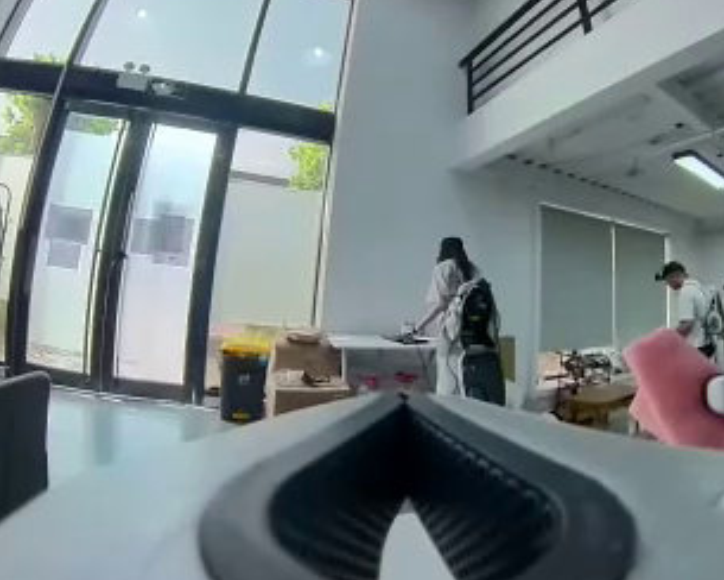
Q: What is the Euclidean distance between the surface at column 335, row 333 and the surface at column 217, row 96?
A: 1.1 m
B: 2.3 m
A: B
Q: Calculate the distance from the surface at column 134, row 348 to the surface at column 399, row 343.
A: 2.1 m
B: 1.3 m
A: A
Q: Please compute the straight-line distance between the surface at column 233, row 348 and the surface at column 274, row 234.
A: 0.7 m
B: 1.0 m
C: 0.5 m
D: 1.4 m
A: B
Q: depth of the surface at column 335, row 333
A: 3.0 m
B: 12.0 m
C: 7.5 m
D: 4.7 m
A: A
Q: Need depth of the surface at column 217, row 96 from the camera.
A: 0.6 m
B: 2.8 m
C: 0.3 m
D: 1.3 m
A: B
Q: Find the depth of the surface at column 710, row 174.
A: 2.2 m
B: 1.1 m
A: A
